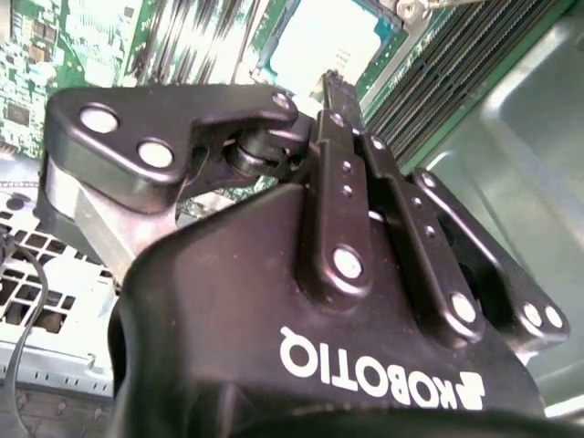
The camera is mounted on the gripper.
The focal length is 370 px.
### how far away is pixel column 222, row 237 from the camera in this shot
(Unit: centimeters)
approx. 6.4 centimeters

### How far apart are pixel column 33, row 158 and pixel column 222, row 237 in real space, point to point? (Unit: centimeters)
approx. 21.9 centimeters

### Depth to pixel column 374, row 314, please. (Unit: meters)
approx. 0.066 meters

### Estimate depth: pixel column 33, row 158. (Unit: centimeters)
approx. 22.1 centimeters

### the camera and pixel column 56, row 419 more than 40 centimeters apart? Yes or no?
no

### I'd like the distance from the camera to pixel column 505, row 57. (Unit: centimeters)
approx. 18.1 centimeters

